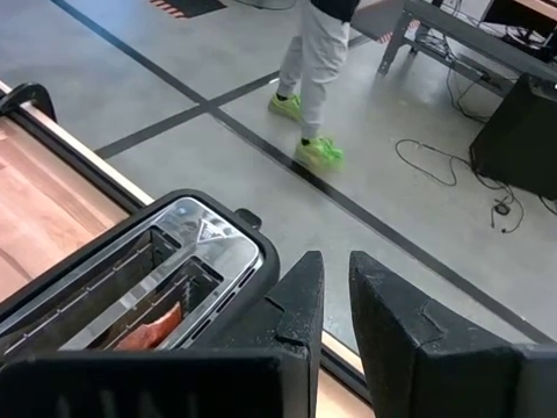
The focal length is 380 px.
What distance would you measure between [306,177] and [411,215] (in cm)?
59.6

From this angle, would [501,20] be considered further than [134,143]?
Yes

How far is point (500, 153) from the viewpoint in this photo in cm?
218.0

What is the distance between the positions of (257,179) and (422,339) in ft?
6.17

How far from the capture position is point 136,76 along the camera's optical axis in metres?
2.31

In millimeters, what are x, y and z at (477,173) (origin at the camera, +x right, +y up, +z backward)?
(1283, 229, -2340)

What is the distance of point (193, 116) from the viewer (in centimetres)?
215.8

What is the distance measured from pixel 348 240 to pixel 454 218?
0.69 metres

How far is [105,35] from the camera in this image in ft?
8.33

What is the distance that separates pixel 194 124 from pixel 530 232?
2.02 meters

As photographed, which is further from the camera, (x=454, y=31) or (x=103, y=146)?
(x=454, y=31)

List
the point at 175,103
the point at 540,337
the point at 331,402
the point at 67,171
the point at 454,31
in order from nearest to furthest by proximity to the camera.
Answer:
the point at 331,402 → the point at 67,171 → the point at 540,337 → the point at 175,103 → the point at 454,31

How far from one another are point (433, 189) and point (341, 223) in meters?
0.70

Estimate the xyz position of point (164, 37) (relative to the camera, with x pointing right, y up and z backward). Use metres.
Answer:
(-0.785, 1.185, -2.670)

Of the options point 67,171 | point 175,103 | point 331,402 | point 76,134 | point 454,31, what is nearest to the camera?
point 331,402

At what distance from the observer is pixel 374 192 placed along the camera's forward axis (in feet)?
6.70

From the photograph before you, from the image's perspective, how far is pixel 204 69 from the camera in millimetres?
2507

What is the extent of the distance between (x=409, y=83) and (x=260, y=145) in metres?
1.57

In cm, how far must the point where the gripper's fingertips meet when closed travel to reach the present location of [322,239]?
166.0

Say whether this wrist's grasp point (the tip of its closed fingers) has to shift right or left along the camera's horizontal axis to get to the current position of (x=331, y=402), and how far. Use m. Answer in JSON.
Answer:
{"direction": "right", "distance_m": 0.043}

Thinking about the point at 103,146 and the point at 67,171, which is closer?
the point at 67,171

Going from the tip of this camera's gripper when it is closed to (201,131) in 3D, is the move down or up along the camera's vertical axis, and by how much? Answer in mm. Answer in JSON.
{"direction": "up", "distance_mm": 436}

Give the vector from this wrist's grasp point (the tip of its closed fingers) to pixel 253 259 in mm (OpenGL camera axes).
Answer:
(-40, -26, -224)

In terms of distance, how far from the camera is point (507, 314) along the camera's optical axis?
1.68m

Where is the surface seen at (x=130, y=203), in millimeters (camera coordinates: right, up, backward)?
(-206, 7, -548)

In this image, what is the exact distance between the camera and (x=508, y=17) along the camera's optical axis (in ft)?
8.45

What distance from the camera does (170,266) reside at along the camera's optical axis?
0.31 m
